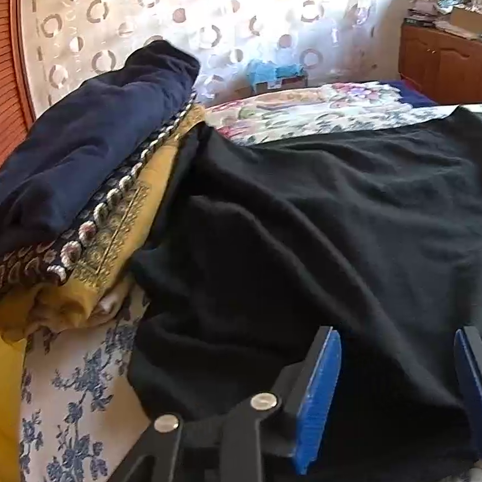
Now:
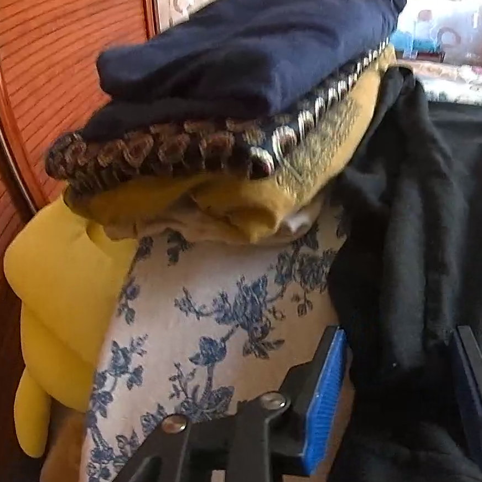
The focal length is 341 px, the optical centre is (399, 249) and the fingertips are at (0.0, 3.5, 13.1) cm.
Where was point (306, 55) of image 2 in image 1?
[77, 175]
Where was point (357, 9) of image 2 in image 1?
[131, 102]
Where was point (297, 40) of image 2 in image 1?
[73, 160]
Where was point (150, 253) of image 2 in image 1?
[33, 347]
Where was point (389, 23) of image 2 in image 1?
[175, 96]
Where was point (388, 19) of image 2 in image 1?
[174, 93]
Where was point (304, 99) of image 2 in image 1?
[84, 211]
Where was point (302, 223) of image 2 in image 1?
[113, 302]
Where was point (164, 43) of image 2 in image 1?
[4, 175]
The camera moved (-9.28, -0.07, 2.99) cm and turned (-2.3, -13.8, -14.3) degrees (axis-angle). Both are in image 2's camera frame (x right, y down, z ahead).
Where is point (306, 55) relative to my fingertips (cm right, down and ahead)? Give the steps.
In image 1: (77, 175)
Lens distortion: too large to triangulate
Depth by eye ~ 13.6 cm
Right of the camera ~ -4.4 cm
Down from the camera ~ -9.1 cm
Offset = (right, down, depth) - fingertips = (-4.4, -9.1, 13.6) - (0.0, 3.5, 13.1) = (-4.4, -12.6, 0.5) cm
If I closed now, would that point be between the fingertips? no
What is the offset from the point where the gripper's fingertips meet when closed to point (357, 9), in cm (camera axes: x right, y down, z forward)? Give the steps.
In image 1: (131, 102)
Lens distortion: too large to triangulate
Depth by eye ~ 18.6 cm
Right of the camera ~ -2.8 cm
Down from the camera ~ -16.1 cm
Offset = (right, down, depth) - fingertips = (-2.8, -16.1, 18.6) - (0.0, 3.5, 13.1) = (-2.8, -19.6, 5.5) cm
If I closed now, would that point be between the fingertips? no
